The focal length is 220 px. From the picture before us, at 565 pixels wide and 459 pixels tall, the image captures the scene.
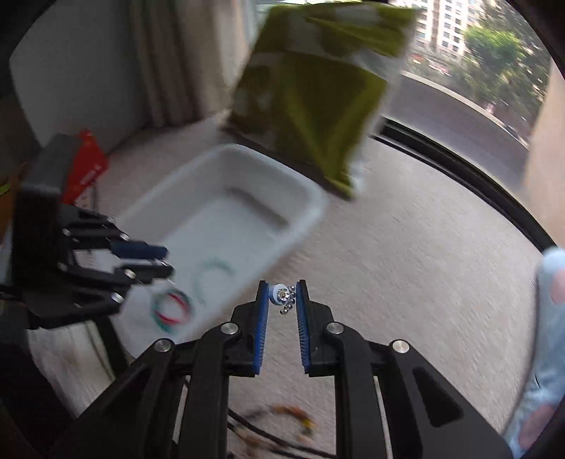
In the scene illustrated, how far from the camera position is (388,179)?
35.3cm

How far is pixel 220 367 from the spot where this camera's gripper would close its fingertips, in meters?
0.074

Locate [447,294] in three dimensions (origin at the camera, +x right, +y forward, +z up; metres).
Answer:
(0.233, 0.226, -0.083)

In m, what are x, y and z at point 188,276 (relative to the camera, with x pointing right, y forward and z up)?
(-0.125, 0.274, -0.058)

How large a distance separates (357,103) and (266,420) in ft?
1.400

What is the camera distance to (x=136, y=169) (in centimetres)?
44.8

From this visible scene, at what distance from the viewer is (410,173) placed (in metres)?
0.360

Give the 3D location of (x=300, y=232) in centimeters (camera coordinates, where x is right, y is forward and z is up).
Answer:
(2.1, 22.1, 0.3)

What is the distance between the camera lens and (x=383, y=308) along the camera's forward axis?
0.231m

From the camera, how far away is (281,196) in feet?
0.971

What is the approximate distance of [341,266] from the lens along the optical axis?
0.882ft

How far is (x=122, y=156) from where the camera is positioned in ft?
1.675

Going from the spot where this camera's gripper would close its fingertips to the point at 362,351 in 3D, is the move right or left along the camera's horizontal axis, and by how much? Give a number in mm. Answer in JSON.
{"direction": "right", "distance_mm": 28}

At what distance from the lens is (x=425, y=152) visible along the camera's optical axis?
388mm

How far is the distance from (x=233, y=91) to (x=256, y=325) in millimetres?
511

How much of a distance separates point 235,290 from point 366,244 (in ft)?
0.618

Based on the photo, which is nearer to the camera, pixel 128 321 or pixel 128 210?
pixel 128 321

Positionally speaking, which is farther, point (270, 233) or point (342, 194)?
point (342, 194)

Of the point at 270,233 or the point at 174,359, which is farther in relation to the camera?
the point at 270,233

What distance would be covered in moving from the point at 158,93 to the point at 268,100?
403 mm

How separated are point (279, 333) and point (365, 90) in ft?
1.145

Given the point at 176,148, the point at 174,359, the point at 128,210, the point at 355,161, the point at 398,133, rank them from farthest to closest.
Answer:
the point at 176,148
the point at 398,133
the point at 355,161
the point at 128,210
the point at 174,359

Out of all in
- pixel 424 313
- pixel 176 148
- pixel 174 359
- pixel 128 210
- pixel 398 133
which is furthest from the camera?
pixel 176 148

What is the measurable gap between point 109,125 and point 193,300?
69.5cm

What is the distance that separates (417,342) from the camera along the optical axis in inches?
7.86

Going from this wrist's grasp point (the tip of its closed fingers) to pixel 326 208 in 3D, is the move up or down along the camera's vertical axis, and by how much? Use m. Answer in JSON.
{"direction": "up", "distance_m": 0.076}

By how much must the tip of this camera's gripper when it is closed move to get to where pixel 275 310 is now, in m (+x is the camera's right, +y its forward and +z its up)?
(-0.006, 0.115, -0.052)
